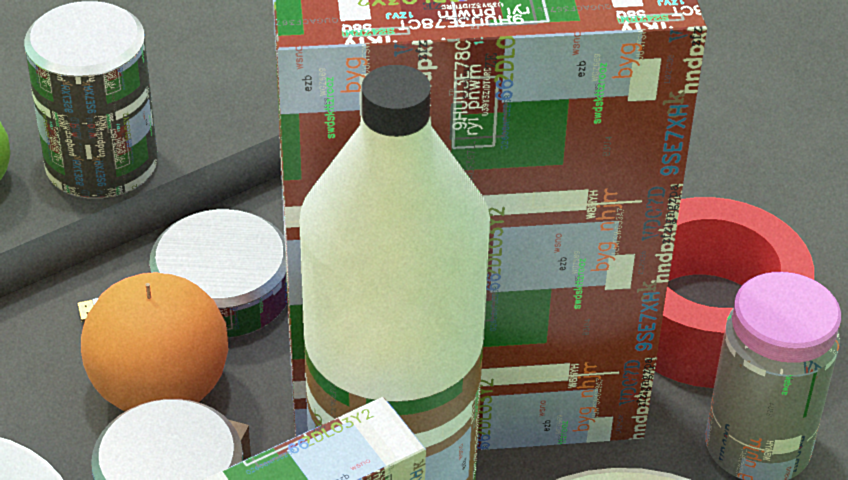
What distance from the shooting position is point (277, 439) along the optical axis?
3.477 feet

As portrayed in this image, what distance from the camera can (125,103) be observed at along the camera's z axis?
1.155m

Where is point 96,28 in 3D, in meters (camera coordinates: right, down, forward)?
(-0.204, -0.132, 1.154)

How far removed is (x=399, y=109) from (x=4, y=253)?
1.393ft

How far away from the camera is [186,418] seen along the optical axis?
36.45 inches

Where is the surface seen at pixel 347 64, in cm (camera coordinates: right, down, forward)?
(-3.5, -8.1, 85.2)

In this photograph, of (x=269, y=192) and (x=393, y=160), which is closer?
(x=393, y=160)

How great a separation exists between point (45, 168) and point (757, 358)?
496mm

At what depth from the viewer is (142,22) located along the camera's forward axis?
1340mm

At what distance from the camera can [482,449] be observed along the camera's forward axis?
1.056 m

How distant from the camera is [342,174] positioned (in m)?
0.824

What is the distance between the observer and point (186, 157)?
1.234 metres

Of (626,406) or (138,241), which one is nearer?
(626,406)

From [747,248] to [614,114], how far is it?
27.4 cm

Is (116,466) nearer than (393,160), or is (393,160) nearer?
(393,160)

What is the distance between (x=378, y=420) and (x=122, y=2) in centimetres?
62.0

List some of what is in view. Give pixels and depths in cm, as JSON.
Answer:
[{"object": "bottle", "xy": [397, 277], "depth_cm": 82.2}]

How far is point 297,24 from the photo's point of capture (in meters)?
0.855
